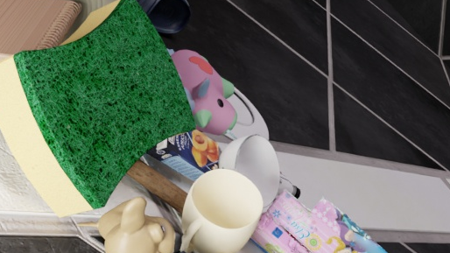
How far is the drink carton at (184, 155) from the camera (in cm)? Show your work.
Edges: (147, 153), (220, 153)
Real size: about 10.5 cm
Apparent size = 220 - 147 = 73 px
Focal length: about 800 px
Depth = focal length * real size / apparent size = 800 * 10.5 / 73 = 115.1 cm
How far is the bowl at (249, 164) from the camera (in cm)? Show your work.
Edges: (227, 144), (278, 193)
Real size: about 10.7 cm
Apparent size = sqrt((278 - 227)^2 + (193 - 144)^2) = 71 px
Depth = focal length * real size / apparent size = 800 * 10.7 / 71 = 120.6 cm
